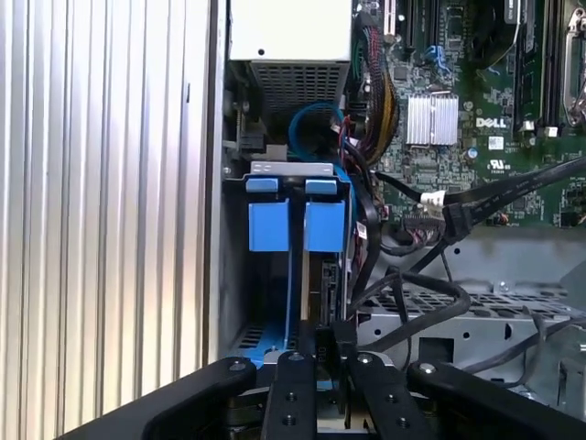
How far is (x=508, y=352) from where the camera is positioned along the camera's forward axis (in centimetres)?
23.5

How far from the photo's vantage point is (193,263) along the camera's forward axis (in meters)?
0.36

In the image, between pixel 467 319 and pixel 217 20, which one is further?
pixel 467 319

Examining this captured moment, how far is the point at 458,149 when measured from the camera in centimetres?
32.2

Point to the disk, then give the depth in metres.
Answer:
(306,276), 0.202 metres

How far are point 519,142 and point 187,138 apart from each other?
1.013 ft

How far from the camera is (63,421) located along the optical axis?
36.1cm

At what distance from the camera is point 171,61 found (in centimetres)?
35.5

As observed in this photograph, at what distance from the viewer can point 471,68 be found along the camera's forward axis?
31.9 centimetres

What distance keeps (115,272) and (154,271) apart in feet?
0.13

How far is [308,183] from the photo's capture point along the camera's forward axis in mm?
190

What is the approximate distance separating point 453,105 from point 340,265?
0.20 metres

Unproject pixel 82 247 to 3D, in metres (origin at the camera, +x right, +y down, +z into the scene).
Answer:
(-0.211, 0.023, 0.360)

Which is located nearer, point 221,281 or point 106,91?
point 221,281

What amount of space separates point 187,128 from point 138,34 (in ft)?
0.35

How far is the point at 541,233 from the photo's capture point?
33.3 cm

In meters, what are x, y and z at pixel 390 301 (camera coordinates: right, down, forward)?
(0.078, 0.062, 0.292)

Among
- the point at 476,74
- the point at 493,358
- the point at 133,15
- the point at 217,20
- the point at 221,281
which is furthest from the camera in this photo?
the point at 133,15
